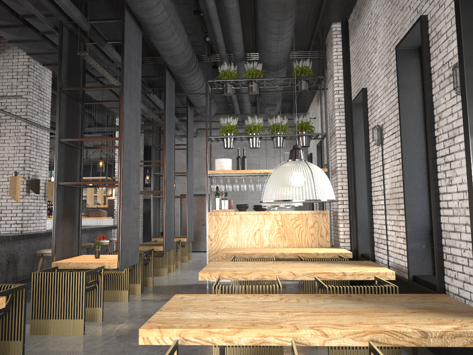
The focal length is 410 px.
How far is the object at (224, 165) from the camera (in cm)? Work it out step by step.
Edges: (215, 165), (231, 165)
Real span ~ 33.5 cm
Apparent span = 231 - 215 = 16 px
Depth = focal length * real span / apparent span = 410 * 33.5 / 16 = 858.4 cm
